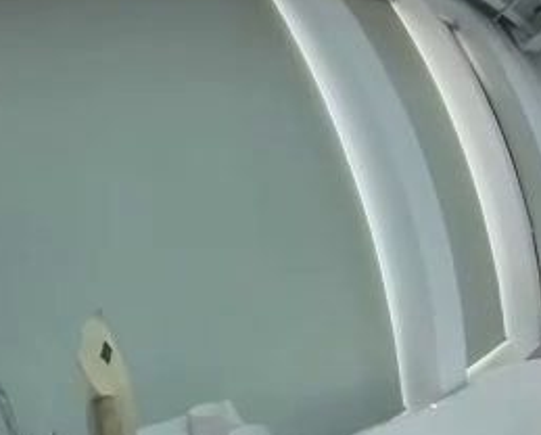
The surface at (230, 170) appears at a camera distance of one hundred ten centimetres.
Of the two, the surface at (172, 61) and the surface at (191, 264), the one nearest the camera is the surface at (191, 264).
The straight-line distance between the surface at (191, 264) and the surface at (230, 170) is thirty-six centimetres.
